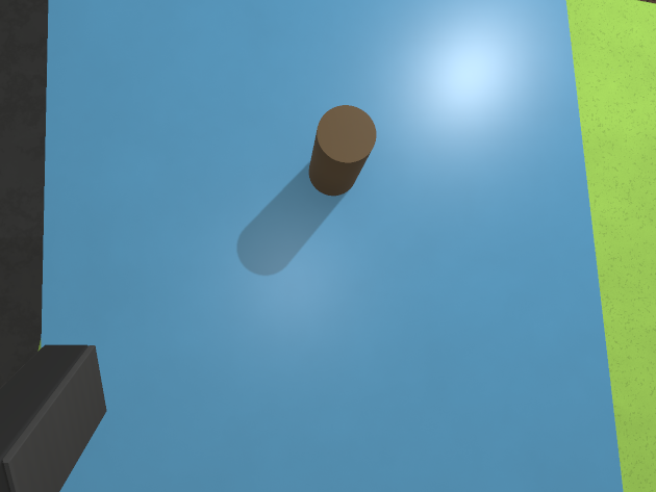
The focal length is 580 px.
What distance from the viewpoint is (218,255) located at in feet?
1.25

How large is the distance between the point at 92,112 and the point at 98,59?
0.04 metres

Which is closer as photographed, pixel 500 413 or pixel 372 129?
pixel 372 129

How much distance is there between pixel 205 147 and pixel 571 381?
28.9 centimetres

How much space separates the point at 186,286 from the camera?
0.38 meters

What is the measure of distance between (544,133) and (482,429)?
0.683 feet

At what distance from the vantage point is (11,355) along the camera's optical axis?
1.12 meters

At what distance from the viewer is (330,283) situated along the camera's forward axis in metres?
0.39

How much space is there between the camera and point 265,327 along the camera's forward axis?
0.38 meters

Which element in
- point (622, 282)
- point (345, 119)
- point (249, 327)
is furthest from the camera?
point (622, 282)

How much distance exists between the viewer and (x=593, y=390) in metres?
0.39

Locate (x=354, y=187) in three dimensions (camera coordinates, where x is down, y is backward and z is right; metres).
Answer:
(-0.039, -0.396, 0.018)

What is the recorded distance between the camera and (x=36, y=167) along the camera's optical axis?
117.4cm

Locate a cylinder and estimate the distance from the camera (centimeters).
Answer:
(341, 149), 31.7 centimeters

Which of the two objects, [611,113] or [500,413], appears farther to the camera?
[611,113]

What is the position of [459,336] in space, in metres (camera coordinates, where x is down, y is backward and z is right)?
(0.060, -0.387, 0.087)

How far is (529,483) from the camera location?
1.238 ft

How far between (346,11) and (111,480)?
0.34 metres
